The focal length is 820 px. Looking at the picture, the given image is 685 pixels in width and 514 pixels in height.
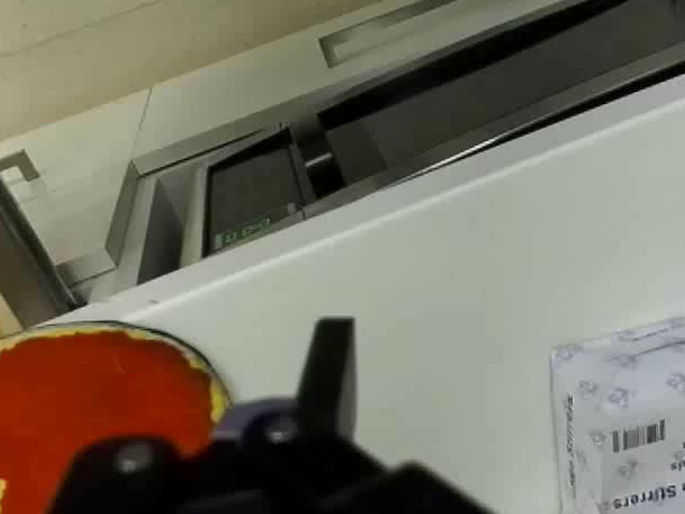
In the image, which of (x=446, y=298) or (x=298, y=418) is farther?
(x=446, y=298)

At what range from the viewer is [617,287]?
1.179 feet

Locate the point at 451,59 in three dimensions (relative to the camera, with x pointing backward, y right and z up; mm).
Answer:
(-680, 92, 164)

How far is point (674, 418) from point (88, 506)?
292 mm

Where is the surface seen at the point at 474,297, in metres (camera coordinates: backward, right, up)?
(-0.351, 0.057, -0.017)

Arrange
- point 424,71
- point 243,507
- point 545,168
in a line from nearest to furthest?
point 243,507
point 545,168
point 424,71

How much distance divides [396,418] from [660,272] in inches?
5.38

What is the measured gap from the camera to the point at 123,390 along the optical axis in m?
0.34

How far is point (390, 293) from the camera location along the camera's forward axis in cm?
34.6

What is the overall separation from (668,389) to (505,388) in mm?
74

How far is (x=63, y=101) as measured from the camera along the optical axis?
3.705 feet

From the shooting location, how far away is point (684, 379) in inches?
13.21

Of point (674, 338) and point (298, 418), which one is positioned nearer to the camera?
point (298, 418)

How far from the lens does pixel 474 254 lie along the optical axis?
0.34 meters

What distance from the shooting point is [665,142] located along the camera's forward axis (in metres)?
0.33

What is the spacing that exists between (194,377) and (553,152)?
17.3 cm

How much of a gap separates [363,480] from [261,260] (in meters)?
0.24

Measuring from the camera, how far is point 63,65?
1.11m

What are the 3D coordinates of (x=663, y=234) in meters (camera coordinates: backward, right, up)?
(-0.352, 0.142, 0.010)

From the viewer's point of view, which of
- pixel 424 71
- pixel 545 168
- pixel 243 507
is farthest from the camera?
pixel 424 71

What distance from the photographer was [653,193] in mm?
343
